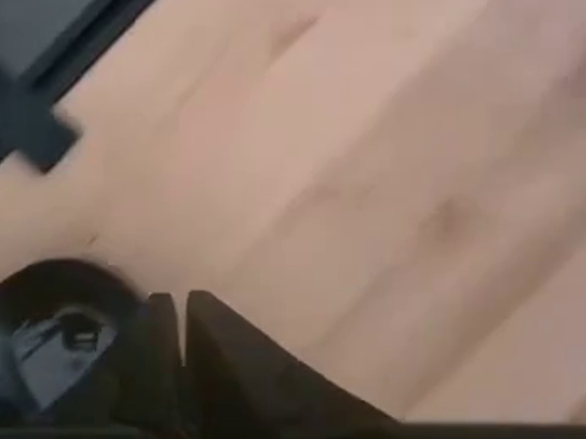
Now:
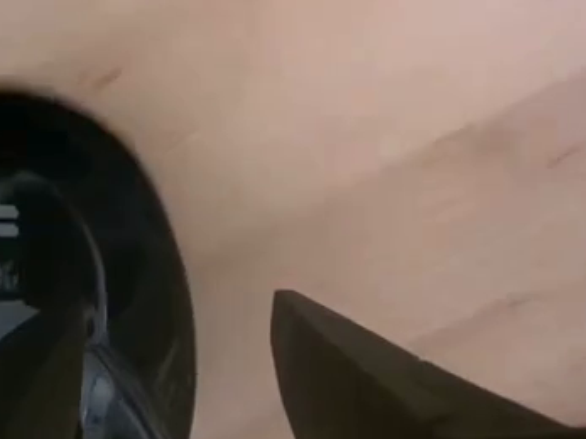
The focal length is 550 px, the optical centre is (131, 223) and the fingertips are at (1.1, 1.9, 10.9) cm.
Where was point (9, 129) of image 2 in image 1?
[48, 283]
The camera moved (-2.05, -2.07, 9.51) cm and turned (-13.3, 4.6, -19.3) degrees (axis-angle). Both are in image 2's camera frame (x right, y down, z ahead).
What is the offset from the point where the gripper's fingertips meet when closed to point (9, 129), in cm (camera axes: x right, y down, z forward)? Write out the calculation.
Same point in image 1: (48, 283)
Lens distortion: small, but the shift is too small to rely on once the turn is undone
Depth ≈ 12.2 cm
Right of the camera = (x - centre x) · depth / focal length = (9 - 131) · 12.2 / 550 = -2.7 cm
Down from the camera = (y - centre y) · depth / focal length = (129 - 223) · 12.2 / 550 = -2.1 cm
From the fingertips = (right, down, depth) - fingertips = (-2.7, -2.1, 12.2) - (1.1, 1.9, 10.9) = (-3.8, -4.0, 1.3) cm
Is that point where the fingertips would close? no
